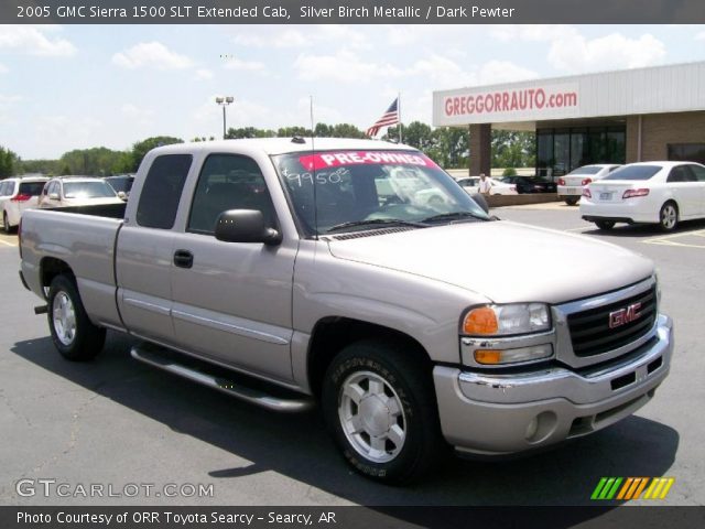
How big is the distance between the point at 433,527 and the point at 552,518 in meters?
0.60

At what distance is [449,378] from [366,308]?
2.01ft

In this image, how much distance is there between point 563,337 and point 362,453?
1.31m

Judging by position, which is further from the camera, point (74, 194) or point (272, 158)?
point (74, 194)

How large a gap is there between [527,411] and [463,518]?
2.21 ft

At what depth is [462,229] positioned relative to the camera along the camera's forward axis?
4.55 m

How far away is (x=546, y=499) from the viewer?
12.4ft

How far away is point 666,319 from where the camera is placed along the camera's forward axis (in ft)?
14.6

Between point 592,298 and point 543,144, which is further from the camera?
point 543,144

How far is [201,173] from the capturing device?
5168mm

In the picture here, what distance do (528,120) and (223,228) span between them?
102 feet

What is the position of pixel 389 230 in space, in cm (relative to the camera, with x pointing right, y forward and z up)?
(23, 444, 21)

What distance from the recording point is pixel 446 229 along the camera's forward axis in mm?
4527

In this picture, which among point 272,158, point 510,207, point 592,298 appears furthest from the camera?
point 510,207

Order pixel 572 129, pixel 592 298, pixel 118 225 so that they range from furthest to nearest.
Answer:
pixel 572 129 → pixel 118 225 → pixel 592 298

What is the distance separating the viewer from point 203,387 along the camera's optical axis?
5.85 m

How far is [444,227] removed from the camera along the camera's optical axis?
4.59 m

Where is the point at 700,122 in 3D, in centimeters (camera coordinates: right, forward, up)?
(1405, 2906, 572)

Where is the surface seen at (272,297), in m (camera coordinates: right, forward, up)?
(-0.49, 4.38, -0.20)

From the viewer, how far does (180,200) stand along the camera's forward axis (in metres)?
5.25

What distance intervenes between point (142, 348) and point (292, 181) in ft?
6.84

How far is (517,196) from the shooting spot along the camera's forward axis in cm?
2898
